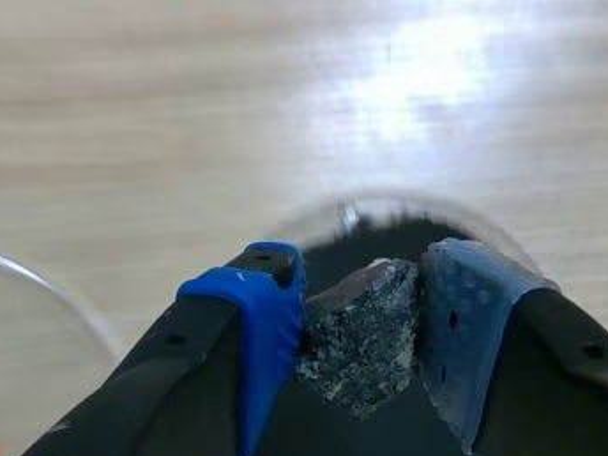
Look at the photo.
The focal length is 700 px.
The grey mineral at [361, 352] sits 14.1 centimetres from the camera.
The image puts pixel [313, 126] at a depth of 19.6 centimetres.
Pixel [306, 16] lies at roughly 20.1 centimetres from the camera.
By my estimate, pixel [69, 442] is 8.0 centimetres from the camera.
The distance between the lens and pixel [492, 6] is 20.8 centimetres.
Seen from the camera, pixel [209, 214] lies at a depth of 18.8 centimetres.
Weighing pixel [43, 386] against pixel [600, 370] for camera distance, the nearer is pixel [600, 370].
